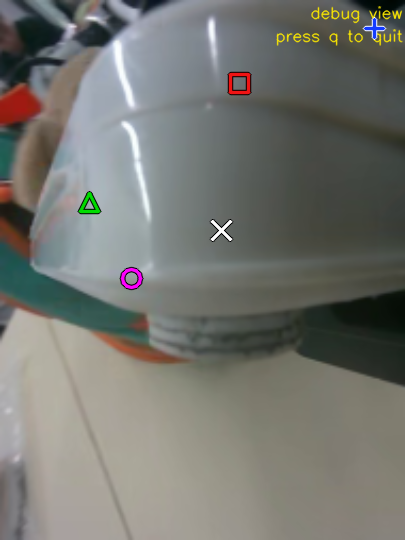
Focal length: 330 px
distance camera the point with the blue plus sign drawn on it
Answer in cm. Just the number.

5.8

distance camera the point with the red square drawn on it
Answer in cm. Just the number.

5.5

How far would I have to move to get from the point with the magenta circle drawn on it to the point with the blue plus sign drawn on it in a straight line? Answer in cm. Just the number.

6.2

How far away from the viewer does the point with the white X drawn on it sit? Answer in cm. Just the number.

5.5

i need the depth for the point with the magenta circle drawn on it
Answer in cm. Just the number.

6.1

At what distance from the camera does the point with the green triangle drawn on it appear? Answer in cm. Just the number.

7.3

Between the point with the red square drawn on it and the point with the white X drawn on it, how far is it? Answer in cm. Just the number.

2.5

